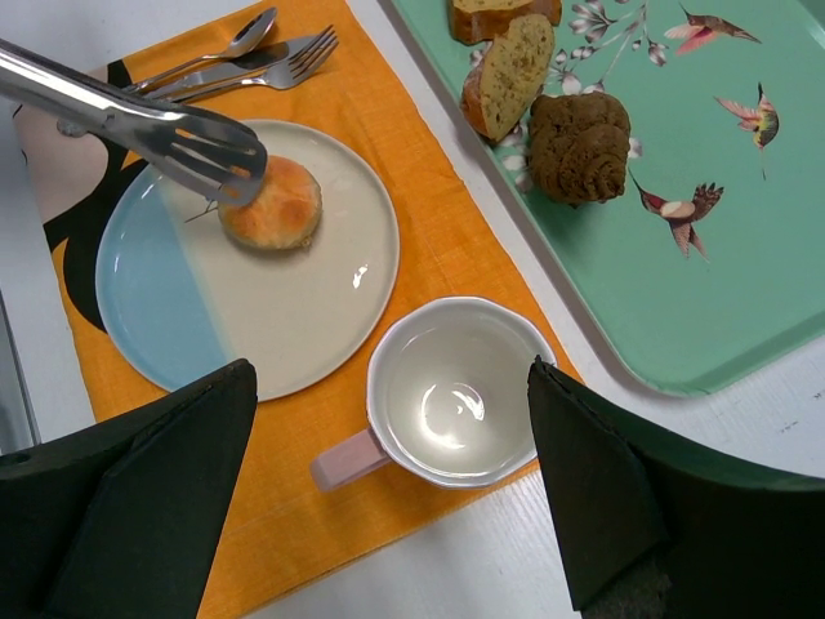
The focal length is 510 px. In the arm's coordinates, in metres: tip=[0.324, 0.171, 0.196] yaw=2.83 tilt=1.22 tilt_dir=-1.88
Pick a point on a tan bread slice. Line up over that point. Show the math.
Tan bread slice: pixel (499, 90)
Spot straight below the gripper: (400, 411)
Gap right in the image ≈ 0.061 m
Gap up in the image ≈ 0.218 m
Image right, in the arm's axes = (cos(yaw), sin(yaw)) = (cos(2.83), sin(2.83)) = (-0.952, 0.307)
Image up, in the arm's axes = (-sin(yaw), cos(yaw)) = (-0.307, -0.952)
Move = gap right · image right + gap up · image up = 0.061 · (-0.952, 0.307) + 0.218 · (-0.307, -0.952) = (-0.125, -0.189) m
Goal = tip + move = (0.324, 0.171) + (-0.125, -0.189) = (0.199, -0.018) m
Length of the move = √((-0.125)² + (-0.189)²) = 0.227 m
Lined up before the move (within 0.02 m)? 0.227 ≥ 0.02, so no
